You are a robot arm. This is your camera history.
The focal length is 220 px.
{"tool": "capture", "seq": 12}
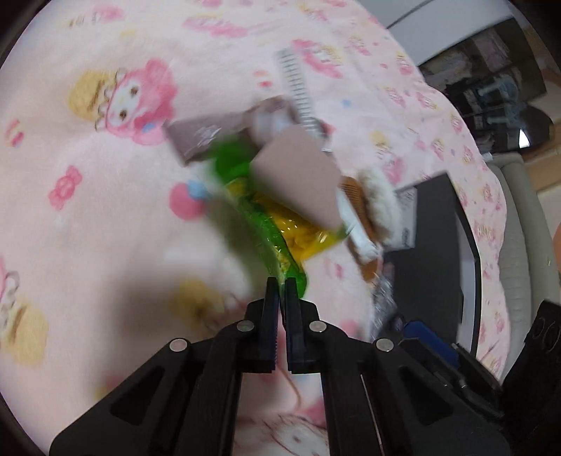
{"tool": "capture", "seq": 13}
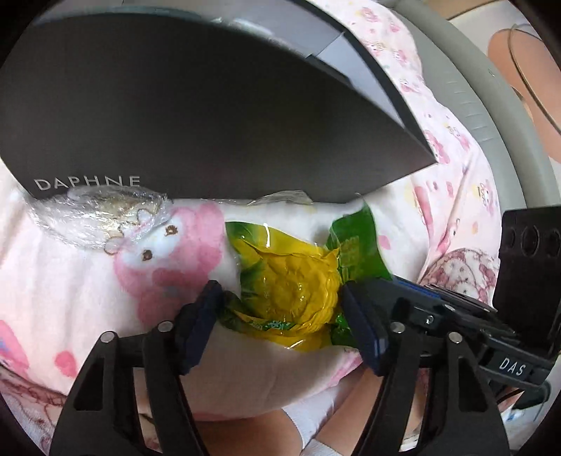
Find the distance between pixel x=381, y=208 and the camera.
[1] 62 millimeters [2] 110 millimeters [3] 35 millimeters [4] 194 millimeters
[4] 194 millimeters
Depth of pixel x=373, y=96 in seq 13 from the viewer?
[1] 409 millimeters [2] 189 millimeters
[2] 189 millimeters
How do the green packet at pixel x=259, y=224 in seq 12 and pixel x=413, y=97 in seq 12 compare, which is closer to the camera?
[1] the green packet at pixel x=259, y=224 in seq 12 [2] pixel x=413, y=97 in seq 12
[1] the green packet at pixel x=259, y=224 in seq 12
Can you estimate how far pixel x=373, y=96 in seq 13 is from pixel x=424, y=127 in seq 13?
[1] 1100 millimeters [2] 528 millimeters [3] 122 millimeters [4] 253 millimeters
[4] 253 millimeters
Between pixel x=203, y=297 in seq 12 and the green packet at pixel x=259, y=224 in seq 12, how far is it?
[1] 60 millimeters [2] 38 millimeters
[1] 60 millimeters
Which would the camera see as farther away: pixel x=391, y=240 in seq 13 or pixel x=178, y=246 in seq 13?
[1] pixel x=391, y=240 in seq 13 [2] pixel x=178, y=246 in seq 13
[1] pixel x=391, y=240 in seq 13
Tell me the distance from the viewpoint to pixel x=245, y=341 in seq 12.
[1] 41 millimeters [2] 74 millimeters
[2] 74 millimeters
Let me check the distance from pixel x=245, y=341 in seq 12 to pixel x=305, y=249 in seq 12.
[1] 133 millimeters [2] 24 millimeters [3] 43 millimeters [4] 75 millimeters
[4] 75 millimeters
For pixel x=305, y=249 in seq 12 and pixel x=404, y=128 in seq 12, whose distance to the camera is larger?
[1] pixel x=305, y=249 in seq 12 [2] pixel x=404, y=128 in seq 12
[2] pixel x=404, y=128 in seq 12
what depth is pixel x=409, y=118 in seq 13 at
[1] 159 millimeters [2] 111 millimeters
[1] 159 millimeters
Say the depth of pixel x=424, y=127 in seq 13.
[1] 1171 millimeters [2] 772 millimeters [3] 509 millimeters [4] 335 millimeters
[4] 335 millimeters
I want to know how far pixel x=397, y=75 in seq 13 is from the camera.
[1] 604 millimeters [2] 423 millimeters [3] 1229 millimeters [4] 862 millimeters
[2] 423 millimeters
